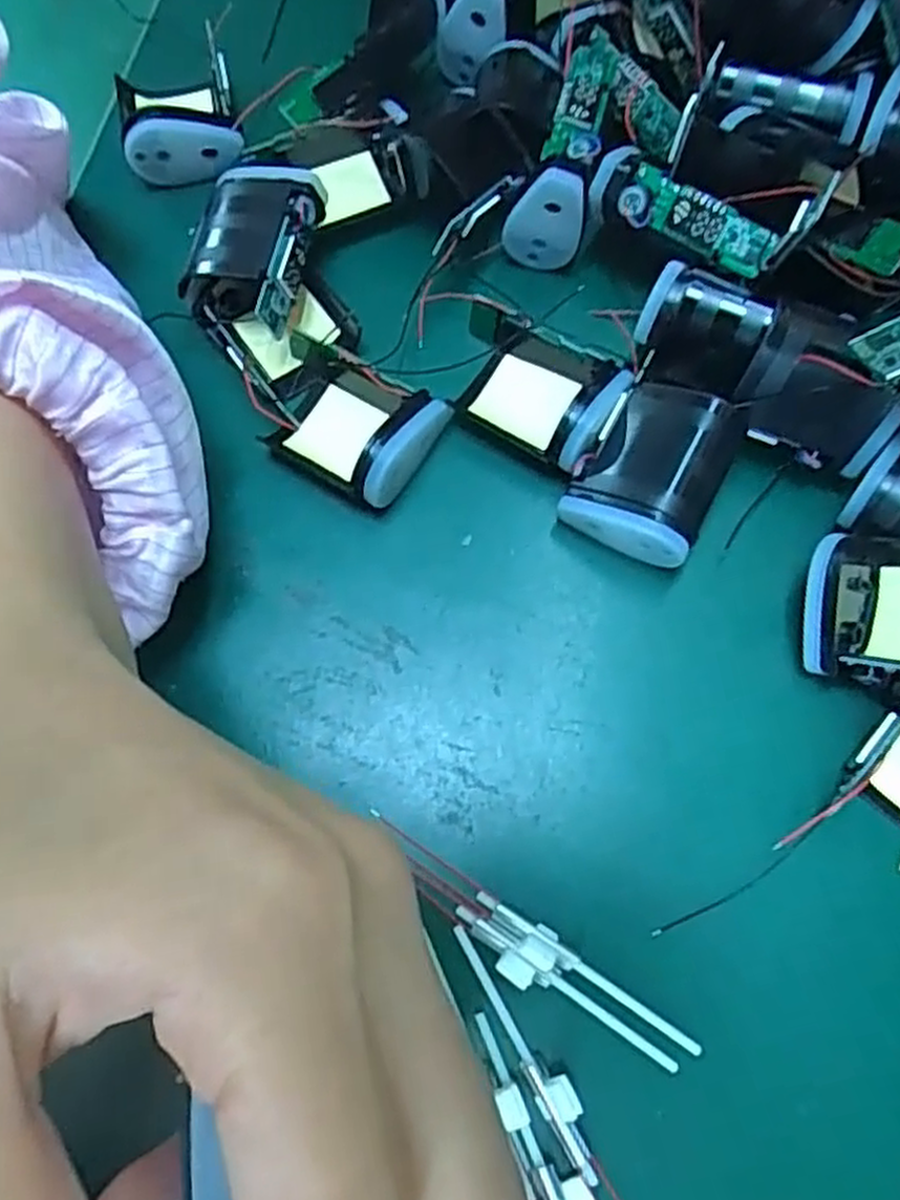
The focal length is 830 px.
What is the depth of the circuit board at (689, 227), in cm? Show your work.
Edge pixels: (621, 187), (767, 263)
Physical size ≈ 4.4 cm
Size in pixels = sqrt((767 - 621)^2 + (263 - 187)^2) = 165 px
Depth = focal length * physical size / size in pixels = 830 * 4.4 / 165 = 22.1 cm
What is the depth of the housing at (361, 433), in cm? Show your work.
Edge pixels: (273, 434), (393, 504)
Physical size ≈ 3.8 cm
Size in pixels = sqrt((393 - 273)^2 + (504 - 434)^2) = 139 px
Depth = focal length * physical size / size in pixels = 830 * 3.8 / 139 = 22.7 cm
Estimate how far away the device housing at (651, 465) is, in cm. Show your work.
Edge pixels: (689, 389), (613, 551)
Physical size ≈ 4.8 cm
Size in pixels = sqrt((689 - 613)^2 + (551 - 389)^2) = 179 px
Depth = focal length * physical size / size in pixels = 830 * 4.8 / 179 = 22.3 cm
